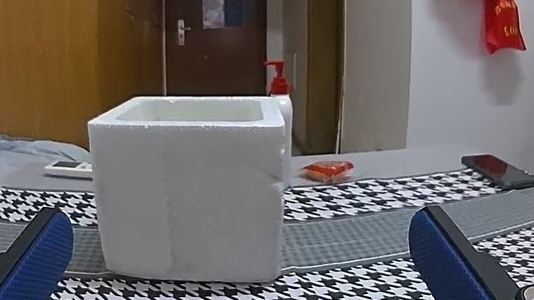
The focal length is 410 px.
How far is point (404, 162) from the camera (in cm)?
72.2
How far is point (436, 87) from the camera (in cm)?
158.1
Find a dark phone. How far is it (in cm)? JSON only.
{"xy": [499, 172], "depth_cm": 60.1}
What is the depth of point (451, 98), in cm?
159.3
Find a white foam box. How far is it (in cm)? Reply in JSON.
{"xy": [187, 172], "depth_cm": 35.0}
